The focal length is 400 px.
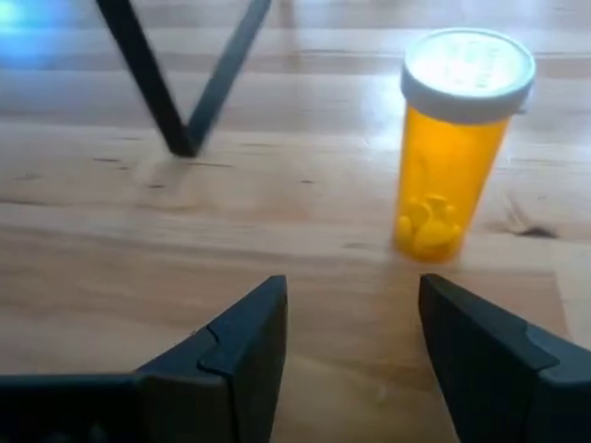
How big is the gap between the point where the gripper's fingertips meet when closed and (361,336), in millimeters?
14

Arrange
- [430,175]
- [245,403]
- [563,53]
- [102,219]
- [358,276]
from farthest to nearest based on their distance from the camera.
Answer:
[563,53] > [102,219] > [358,276] > [430,175] > [245,403]

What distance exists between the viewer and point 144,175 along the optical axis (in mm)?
163

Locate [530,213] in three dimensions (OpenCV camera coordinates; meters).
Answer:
(0.079, -0.003, 0.129)

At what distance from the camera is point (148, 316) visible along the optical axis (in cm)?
12.3

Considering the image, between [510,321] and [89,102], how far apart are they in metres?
0.21

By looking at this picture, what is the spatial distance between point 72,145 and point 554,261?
0.640ft

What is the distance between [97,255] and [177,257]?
0.095 ft

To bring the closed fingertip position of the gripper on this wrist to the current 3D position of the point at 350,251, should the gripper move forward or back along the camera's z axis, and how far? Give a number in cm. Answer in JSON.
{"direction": "forward", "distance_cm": 2.1}

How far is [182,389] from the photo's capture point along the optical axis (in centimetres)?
4.3

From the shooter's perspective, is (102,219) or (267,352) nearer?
(267,352)

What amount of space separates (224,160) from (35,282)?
78 mm

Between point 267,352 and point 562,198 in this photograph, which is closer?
point 267,352

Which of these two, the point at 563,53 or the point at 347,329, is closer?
the point at 347,329

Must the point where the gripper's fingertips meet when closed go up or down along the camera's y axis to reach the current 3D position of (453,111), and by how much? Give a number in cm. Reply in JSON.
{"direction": "up", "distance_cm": 4.0}

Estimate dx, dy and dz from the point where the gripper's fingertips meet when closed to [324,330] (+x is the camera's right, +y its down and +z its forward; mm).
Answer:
(-9, 12, 5)

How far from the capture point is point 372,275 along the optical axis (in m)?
0.12

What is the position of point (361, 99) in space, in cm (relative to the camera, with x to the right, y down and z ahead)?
(3.0, -5.5, 17.9)

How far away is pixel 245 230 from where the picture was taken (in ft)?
0.46

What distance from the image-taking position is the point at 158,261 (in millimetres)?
136

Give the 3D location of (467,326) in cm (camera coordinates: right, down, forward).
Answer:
(3.4, 2.1, 7.6)

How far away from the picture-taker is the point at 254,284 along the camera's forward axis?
0.13 meters

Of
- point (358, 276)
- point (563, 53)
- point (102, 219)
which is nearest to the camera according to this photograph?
point (358, 276)

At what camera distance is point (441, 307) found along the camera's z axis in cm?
8.9

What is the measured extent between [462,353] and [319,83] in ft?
0.48

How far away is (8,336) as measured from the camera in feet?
0.41

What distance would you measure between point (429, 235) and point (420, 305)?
2.1 cm
